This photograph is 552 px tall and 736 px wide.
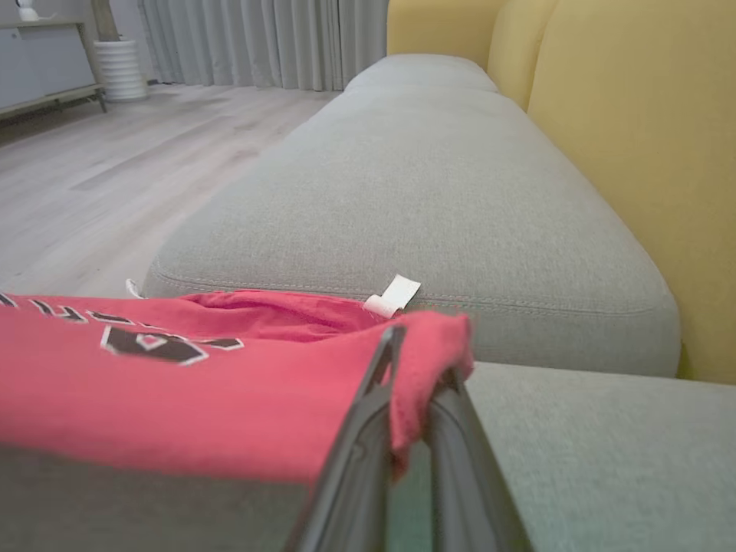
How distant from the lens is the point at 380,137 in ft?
2.044

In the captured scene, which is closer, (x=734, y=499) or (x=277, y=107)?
(x=734, y=499)

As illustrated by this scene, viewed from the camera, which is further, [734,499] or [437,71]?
[437,71]

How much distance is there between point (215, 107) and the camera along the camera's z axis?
2.652 m

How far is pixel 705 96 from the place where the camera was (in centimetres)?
37.8

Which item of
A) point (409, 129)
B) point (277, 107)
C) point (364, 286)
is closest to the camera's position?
point (364, 286)

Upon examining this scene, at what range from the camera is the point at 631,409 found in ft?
0.621

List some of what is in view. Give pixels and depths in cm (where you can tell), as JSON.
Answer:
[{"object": "small white label", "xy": [393, 295], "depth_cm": 33.3}, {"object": "garment", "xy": [146, 383]}]

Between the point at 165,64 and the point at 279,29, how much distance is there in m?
1.045

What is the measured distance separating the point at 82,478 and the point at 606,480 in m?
0.215

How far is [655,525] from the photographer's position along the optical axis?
0.130 meters

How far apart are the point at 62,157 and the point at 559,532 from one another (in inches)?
89.40

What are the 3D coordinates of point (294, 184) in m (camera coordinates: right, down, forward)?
(-0.087, -0.109, 0.476)

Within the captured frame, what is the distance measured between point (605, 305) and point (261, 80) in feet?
11.890

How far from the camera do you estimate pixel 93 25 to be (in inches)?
101.14

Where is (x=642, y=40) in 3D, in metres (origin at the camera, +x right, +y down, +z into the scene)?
(0.401, -0.348, 0.528)

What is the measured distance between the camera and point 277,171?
52.3 cm

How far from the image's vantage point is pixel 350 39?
307.0 centimetres
